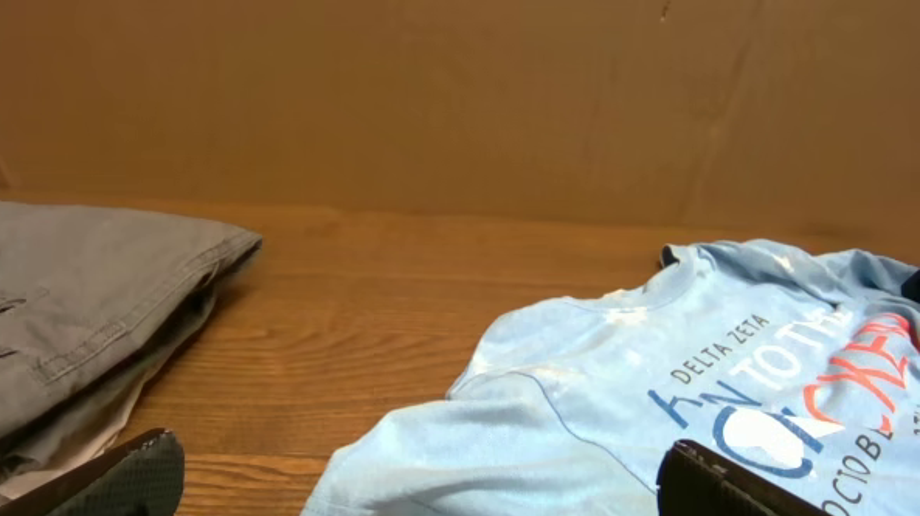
If the grey garment at pixel <59, 281> were slid sideways to the nearer side edge of the photo, which edge would it reach, left or right? -> Left.
After turning this image 90 degrees to the right, is the light blue T-shirt at pixel <745, 357> in the bottom or top half? -> Bottom.
Swinging the camera to the left, is the light blue T-shirt at pixel <745, 357> lost from view earlier or later than the middle of the current shot? -> Earlier.
